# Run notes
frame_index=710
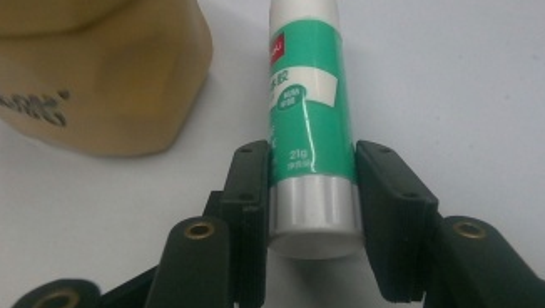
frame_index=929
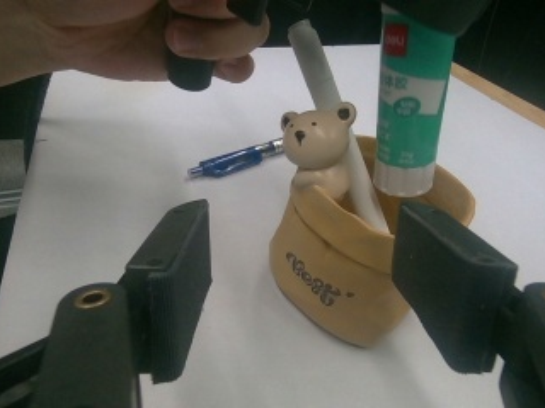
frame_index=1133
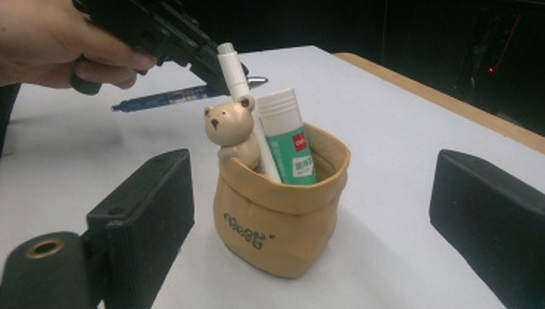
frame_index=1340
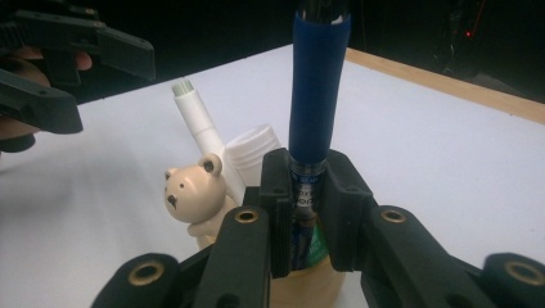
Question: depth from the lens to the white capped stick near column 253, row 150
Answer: 13.2 cm.

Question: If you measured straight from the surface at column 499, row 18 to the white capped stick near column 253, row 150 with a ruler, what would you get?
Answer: 212.3 cm.

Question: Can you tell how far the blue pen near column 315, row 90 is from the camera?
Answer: 6.8 cm.

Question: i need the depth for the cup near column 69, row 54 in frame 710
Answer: 8.9 cm.

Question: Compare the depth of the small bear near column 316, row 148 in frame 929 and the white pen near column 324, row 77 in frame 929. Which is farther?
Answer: The white pen.

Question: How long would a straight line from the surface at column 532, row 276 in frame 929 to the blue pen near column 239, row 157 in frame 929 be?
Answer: 21.4 cm.

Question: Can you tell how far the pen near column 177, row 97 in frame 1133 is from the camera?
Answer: 27.8 cm.

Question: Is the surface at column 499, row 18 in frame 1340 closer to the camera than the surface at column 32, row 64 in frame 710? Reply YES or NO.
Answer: NO.

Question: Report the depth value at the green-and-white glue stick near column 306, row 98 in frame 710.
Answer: 9.1 cm.

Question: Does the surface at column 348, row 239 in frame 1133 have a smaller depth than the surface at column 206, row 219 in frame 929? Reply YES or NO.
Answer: NO.

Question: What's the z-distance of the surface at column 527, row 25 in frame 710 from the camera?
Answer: 16.4 cm.

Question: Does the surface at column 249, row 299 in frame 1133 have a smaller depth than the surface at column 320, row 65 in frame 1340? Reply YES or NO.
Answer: NO.

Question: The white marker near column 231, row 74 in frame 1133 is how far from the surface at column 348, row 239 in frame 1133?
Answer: 14.3 cm.

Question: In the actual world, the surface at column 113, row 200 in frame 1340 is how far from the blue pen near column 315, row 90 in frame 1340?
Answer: 24.8 cm.

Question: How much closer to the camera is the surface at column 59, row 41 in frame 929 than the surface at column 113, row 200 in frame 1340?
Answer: 7.4 cm.

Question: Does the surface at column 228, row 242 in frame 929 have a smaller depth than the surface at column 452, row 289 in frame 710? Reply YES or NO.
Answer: NO.

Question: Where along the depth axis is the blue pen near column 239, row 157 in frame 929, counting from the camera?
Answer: 28.8 cm.

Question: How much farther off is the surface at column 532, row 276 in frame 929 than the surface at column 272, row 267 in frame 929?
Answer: 3.6 cm.

